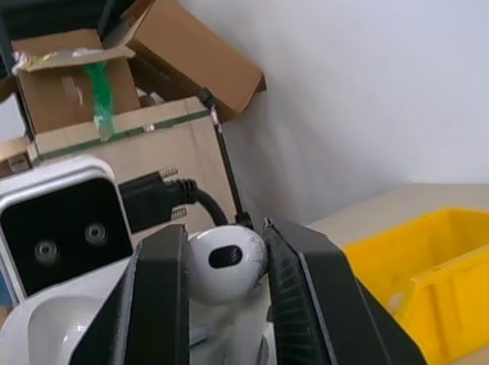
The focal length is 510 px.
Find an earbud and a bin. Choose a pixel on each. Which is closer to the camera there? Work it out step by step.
Earbud: pixel (226, 254), depth: about 9.7 cm
Bin: pixel (463, 275), depth: about 35.8 cm
Comparison: 9.7 < 35.8
Answer: earbud
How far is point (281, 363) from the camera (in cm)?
7.8
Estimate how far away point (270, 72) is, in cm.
112.9
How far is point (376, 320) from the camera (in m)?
0.066
